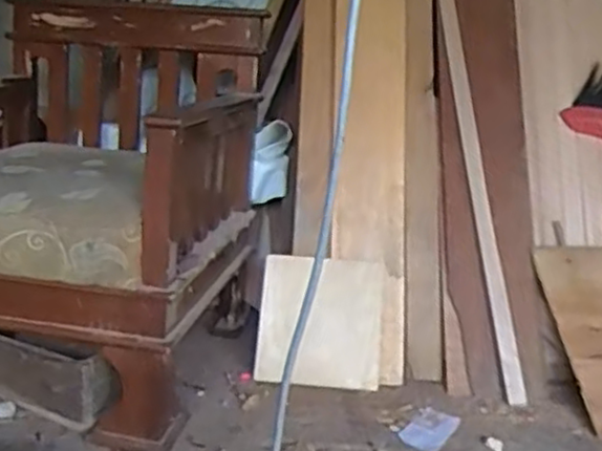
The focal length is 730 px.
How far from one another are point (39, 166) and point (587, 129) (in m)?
1.297

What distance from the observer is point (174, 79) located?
186.4 cm

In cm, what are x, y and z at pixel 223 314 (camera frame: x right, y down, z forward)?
(-19.3, 22.0, 182.1)

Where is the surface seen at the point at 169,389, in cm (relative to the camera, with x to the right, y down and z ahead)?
(-23.8, 29.5, 131.9)

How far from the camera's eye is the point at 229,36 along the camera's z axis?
5.481 feet

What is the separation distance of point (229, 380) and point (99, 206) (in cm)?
54.0

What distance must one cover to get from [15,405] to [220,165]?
69.1cm

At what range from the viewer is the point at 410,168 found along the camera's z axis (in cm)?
171.2

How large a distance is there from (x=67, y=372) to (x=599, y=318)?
1083 mm

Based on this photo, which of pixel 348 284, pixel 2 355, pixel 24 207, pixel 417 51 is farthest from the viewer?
pixel 417 51

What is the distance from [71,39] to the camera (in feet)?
5.663

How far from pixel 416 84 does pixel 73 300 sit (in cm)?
97.8

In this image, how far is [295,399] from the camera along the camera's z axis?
1524 millimetres

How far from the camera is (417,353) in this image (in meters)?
1.628

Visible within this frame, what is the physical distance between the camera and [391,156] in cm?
169.7

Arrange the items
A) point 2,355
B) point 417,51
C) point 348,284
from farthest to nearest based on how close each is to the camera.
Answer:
1. point 417,51
2. point 348,284
3. point 2,355

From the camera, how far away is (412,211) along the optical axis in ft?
5.550

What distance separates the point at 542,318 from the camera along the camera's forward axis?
1.683 metres

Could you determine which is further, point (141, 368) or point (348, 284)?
point (348, 284)

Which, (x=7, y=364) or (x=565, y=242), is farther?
(x=565, y=242)

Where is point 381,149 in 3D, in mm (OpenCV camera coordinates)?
(184, -176, 1693)

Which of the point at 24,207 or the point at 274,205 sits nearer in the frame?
the point at 24,207

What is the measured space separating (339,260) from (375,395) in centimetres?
29.1
